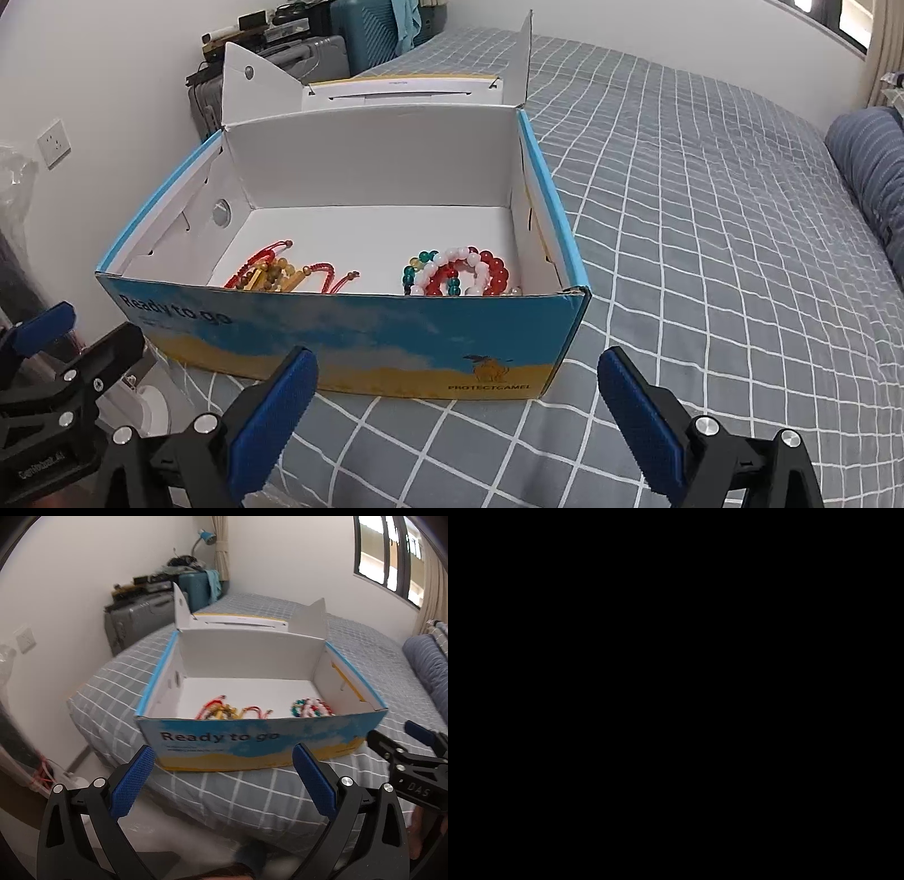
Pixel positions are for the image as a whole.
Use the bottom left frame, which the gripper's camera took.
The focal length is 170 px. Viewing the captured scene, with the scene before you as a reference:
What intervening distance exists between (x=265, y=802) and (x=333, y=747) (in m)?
0.129

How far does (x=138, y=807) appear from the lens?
2.165 ft

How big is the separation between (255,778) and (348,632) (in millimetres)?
1094

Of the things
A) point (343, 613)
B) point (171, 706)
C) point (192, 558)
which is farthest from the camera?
point (343, 613)

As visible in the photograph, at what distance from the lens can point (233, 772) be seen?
0.770ft

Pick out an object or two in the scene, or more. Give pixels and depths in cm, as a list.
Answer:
- grey suitcase (134, 619): 61.4 cm

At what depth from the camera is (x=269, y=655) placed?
1.183ft

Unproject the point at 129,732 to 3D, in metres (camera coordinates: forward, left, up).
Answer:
(0.284, 0.174, -0.062)

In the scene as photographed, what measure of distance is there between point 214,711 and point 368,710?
0.275m

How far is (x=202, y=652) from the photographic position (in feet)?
1.153

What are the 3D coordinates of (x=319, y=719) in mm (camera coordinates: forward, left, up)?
(159, -102, -20)

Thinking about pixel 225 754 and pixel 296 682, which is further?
pixel 296 682

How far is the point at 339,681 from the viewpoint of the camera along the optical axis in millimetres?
294

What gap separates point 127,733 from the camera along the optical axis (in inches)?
11.16

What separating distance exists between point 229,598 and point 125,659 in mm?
976

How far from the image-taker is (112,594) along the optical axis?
0.647 meters

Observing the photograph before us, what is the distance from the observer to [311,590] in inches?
37.81

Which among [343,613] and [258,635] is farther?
[343,613]
